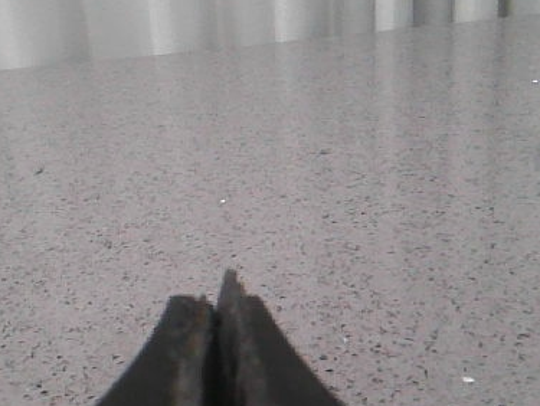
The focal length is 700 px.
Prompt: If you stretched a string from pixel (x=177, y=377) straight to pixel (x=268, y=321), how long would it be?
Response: 2.3 centimeters

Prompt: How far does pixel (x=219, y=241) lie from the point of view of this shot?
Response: 34.3 centimeters

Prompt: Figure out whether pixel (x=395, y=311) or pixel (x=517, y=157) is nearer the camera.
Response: pixel (x=395, y=311)

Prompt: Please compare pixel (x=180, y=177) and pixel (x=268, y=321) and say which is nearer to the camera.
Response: pixel (x=268, y=321)

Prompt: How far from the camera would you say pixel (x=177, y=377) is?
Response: 8.9 centimeters

